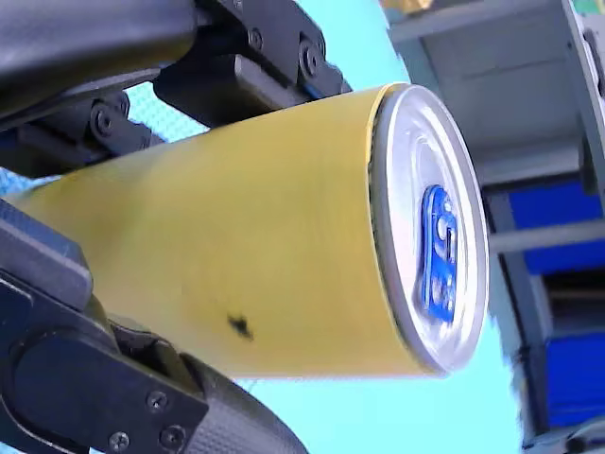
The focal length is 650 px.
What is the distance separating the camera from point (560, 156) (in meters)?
2.369

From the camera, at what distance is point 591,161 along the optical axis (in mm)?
1780

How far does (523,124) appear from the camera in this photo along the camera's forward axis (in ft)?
7.761

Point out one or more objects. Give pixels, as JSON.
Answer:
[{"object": "blue marking", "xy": [437, 250]}, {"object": "yellow can", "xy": [237, 256]}]

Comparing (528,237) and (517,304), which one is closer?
(528,237)

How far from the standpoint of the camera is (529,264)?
2.889 metres

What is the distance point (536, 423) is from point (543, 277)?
32.16 inches

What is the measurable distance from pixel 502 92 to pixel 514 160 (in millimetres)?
315

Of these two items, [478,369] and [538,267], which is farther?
[538,267]

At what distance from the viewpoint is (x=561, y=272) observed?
322.6cm

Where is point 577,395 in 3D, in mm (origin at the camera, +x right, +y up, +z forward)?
(1711, -732, 2934)

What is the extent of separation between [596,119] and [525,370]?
1.941 metres

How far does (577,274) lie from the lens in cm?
318.4

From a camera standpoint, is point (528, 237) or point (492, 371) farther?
point (528, 237)

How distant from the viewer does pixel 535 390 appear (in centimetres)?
308.3

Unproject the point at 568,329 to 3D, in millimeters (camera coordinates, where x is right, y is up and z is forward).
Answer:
(1704, -387, 3096)

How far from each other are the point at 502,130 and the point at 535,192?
1.106 ft

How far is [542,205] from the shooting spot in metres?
2.560
